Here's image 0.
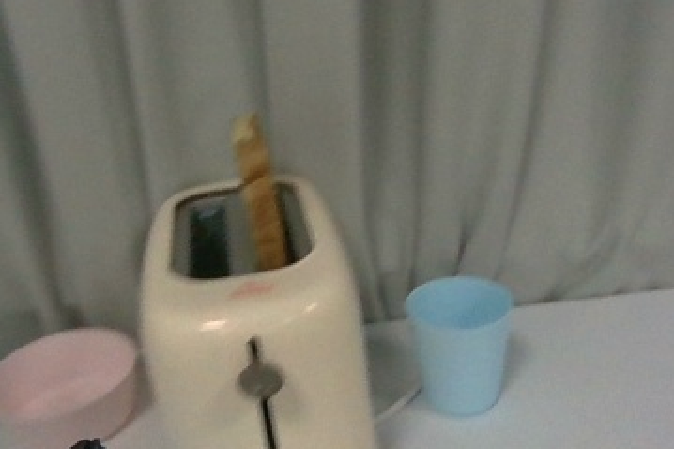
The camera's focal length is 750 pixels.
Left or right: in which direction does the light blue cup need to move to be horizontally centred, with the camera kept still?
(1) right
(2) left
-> (2)
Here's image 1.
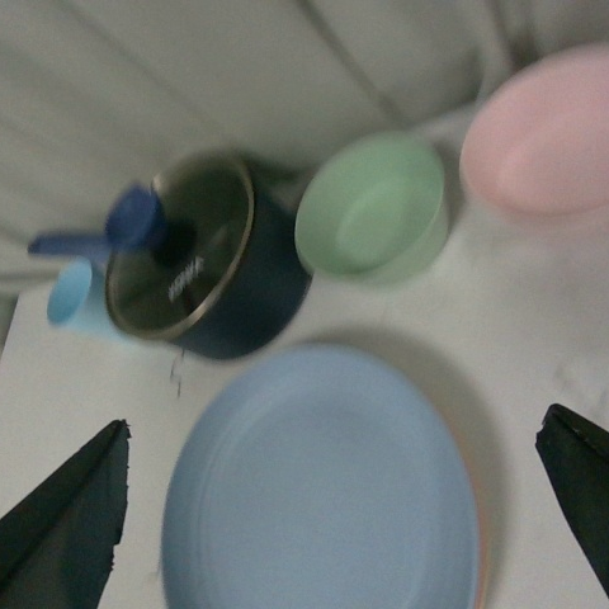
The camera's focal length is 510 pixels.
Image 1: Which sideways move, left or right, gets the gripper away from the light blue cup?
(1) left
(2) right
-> (2)
